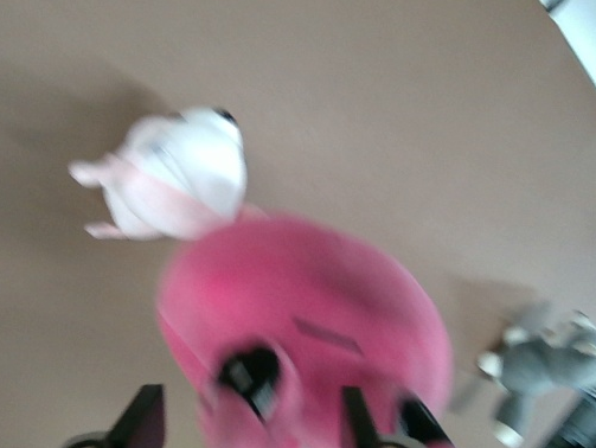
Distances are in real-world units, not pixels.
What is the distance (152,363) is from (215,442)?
1.474 ft

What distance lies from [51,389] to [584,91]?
878mm

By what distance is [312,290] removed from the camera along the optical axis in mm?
198

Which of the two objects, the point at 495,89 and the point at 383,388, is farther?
the point at 495,89

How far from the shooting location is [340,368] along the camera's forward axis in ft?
0.603

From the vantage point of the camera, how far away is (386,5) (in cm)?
55.2

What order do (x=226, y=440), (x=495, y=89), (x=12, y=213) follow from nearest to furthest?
(x=226, y=440)
(x=12, y=213)
(x=495, y=89)

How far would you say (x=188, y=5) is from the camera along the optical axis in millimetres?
459

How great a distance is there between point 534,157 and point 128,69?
622 mm

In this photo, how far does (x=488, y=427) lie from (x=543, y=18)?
79.8 cm

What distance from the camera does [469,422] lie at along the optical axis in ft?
3.096

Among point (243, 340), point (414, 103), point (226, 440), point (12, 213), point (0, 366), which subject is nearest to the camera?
point (226, 440)

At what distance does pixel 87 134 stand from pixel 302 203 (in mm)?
263

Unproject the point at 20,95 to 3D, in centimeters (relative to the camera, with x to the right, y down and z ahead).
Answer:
(-25.8, -11.9, 42.1)

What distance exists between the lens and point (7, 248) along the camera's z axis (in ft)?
1.500

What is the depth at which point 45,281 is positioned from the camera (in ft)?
1.589

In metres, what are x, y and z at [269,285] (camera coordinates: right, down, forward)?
(-0.013, 0.027, 0.200)

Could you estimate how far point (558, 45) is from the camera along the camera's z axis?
0.691m

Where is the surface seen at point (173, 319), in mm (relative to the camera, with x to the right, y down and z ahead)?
(-59, 45, 212)

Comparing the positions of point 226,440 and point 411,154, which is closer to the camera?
point 226,440

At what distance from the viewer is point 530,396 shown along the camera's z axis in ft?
2.760

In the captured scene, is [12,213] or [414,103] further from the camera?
[414,103]

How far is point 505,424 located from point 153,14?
845mm
